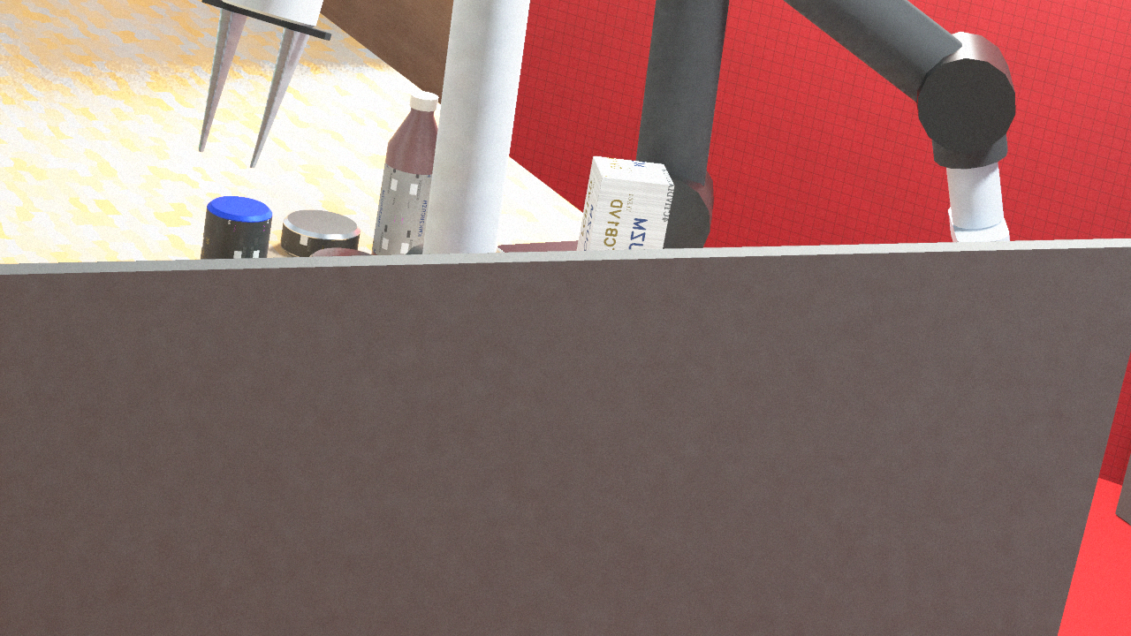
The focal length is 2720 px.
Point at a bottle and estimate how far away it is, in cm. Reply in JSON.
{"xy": [407, 179], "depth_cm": 292.6}
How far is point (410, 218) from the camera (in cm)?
294.2
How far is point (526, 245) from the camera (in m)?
3.10
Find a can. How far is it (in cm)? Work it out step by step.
Location: (317, 232)
Endpoints: (282, 233), (360, 233)
Apparent size = 360 - 282 = 78 px
Physical size ≈ 8.4 cm
Depth = focal length × physical size / apparent size = 2720 × 8.4 / 78 = 292.9 cm
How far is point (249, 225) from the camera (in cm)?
269.8
